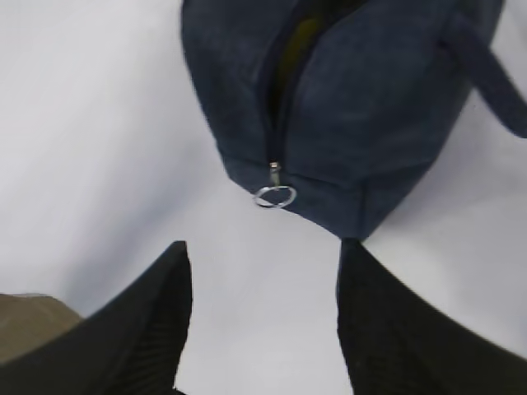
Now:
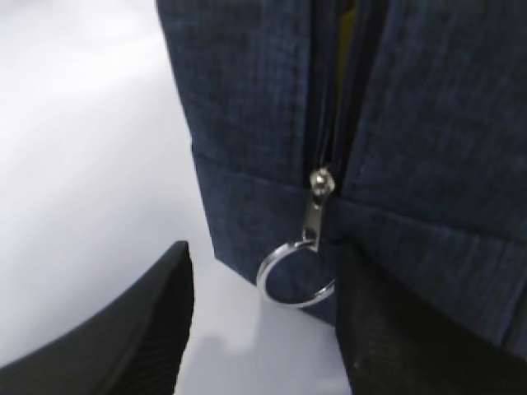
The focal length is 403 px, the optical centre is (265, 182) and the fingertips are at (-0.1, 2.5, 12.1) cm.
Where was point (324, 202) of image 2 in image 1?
[277, 173]
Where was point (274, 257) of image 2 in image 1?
[262, 189]
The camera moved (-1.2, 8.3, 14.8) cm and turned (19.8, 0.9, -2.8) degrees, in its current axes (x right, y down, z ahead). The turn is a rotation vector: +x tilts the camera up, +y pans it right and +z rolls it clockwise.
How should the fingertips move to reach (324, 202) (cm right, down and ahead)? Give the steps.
Match in image 1: (277, 173)
Lens distortion: small
Without the rotation = (277, 173) rotated by (-19.8, -0.9, 2.8) degrees = (268, 317)
Parallax in y = 317 - 202 = 115 px
Pixels from centre = 317 - 182 = 135 px
Depth = (focal length * move down - pixels from centre * move ahead) / parallax = (403 * 8.3 - 135 * 14.8) / 115 = (3344.9 - 1998) / 115 = 1346.9 / 115 = 11.7 cm
Right of the camera = (x - centre x) * depth / focal length = (324 - 265) * 11.7 / 403 = 1.7 cm
Down from the camera = (y - centre y) * depth / focal length = (202 - 182) * 11.7 / 403 = 0.6 cm
From the fingertips = (right, down, depth) - fingertips = (1.7, 0.6, 11.7) - (-0.1, 2.5, 12.1) = (1.8, -1.9, -0.4) cm
Would the fingertips close on that exact spot? no
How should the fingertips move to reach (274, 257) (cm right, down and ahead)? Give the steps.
Match in image 1: (262, 189)
Lens distortion: small
Without the rotation = (262, 189) rotated by (-19.8, -0.9, 2.8) degrees = (251, 335)
Parallax in y = 335 - 257 = 78 px
Pixels from centre = 335 - 182 = 153 px
Depth = (focal length * move down - pixels from centre * move ahead) / parallax = (403 * 8.3 - 153 * 14.8) / 78 = (3344.9 - 2264.4) / 78 = 1080.5 / 78 = 13.9 cm
Right of the camera = (x - centre x) * depth / focal length = (274 - 265) * 13.9 / 403 = 0.3 cm
Down from the camera = (y - centre y) * depth / focal length = (257 - 182) * 13.9 / 403 = 2.6 cm
From the fingertips = (right, down, depth) - fingertips = (0.3, 2.6, 13.9) - (-0.1, 2.5, 12.1) = (0.4, 0.1, 1.8) cm
Would the fingertips close on that exact spot? no
